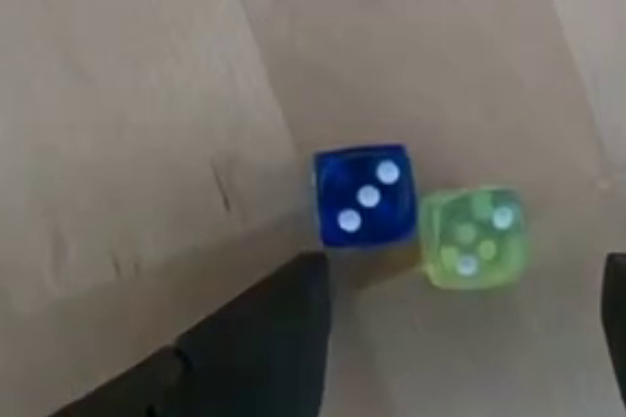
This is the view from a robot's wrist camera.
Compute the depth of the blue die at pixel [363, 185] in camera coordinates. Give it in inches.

Somewhere near 3.9 in.

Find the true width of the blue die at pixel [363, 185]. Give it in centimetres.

Best guess: 1.4 cm.

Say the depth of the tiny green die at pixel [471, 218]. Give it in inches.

Estimated at 4.0 in.

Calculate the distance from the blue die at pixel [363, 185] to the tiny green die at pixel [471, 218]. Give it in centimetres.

I'd say 1.6 cm.

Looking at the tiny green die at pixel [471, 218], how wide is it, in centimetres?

1.5 cm, roughly.

